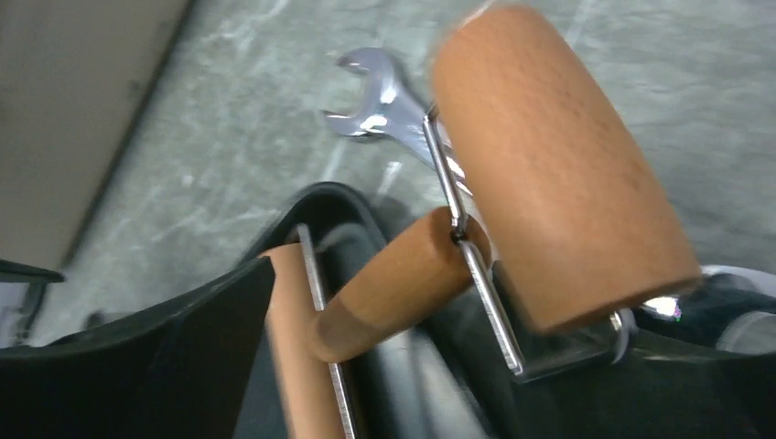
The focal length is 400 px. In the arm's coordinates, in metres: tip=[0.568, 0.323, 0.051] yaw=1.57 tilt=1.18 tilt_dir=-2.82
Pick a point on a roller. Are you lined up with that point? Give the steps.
Roller: at (494, 73)
Spot straight below the gripper: (427, 272)
Offset right in the picture: about 0.067 m
Offset up in the picture: about 0.033 m
Picture right, in the arm's axes = (cos(yaw), sin(yaw)) = (cos(1.57), sin(1.57)) = (0.001, 1.000)
Picture up, in the arm's axes = (-sin(yaw), cos(yaw)) = (-1.000, 0.001)
Move = offset right * picture right + offset up * picture up = 0.067 * (0.001, 1.000) + 0.033 * (-1.000, 0.001) = (-0.033, 0.067) m
Goal = tip + move = (0.568, 0.323) + (-0.033, 0.067) = (0.535, 0.390) m
Distance to move = sqrt((-0.033)^2 + 0.067^2) = 0.075 m
Lined up (within 0.02 m)? 0.075 >= 0.02, so no
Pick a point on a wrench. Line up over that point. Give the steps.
Wrench: at (389, 114)
Spot straight below the gripper: (427, 272)
Offset right in the picture: about -0.016 m
Offset up in the picture: about 0.076 m
Picture right, in the arm's axes = (cos(yaw), sin(yaw)) = (cos(1.57), sin(1.57)) = (0.001, 1.000)
Picture up, in the arm's axes = (-sin(yaw), cos(yaw)) = (-1.000, 0.001)
Move = offset right * picture right + offset up * picture up = -0.016 * (0.001, 1.000) + 0.076 * (-1.000, 0.001) = (-0.076, -0.016) m
Goal = tip + move = (0.568, 0.323) + (-0.076, -0.016) = (0.492, 0.307) m
Distance to move = sqrt((-0.076)^2 + (-0.016)^2) = 0.078 m
Lined up before the move (within 0.02 m)? 0.078 >= 0.02, so no
